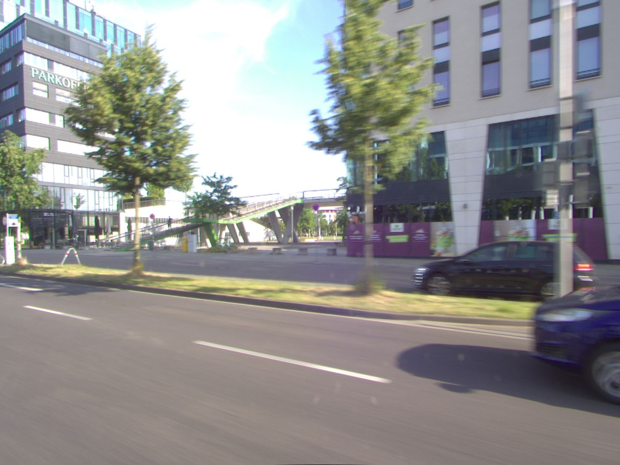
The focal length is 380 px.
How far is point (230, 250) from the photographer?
31294 millimetres

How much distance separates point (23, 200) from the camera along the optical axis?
61.8 feet

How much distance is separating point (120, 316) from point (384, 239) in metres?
17.3

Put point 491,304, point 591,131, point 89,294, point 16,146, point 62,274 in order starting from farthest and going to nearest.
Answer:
point 16,146
point 62,274
point 89,294
point 491,304
point 591,131

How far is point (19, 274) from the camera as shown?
16.3 m

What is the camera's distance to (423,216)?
21512 millimetres

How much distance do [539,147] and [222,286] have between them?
16.2 m

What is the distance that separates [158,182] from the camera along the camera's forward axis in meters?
14.2

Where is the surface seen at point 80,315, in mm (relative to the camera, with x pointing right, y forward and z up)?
(-4587, 7693, -1600)

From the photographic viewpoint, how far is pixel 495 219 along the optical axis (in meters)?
19.4

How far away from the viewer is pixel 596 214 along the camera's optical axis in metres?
17.1

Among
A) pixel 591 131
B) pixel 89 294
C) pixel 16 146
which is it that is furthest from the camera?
pixel 16 146

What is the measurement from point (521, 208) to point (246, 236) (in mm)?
55497

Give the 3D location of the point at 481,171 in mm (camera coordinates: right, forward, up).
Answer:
(8941, 19663, 3064)

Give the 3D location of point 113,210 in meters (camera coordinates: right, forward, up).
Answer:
(-29.45, 57.94, 3.18)

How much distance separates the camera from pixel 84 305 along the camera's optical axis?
8.92 meters

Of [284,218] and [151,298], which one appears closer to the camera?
[151,298]

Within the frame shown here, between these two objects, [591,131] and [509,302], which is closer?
[591,131]

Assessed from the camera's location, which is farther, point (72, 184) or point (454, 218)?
point (72, 184)

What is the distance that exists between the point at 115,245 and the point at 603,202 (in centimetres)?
4171

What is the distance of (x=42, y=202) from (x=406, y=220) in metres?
19.3

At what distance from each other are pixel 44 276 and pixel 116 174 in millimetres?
4683

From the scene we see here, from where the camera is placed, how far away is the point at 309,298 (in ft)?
29.6
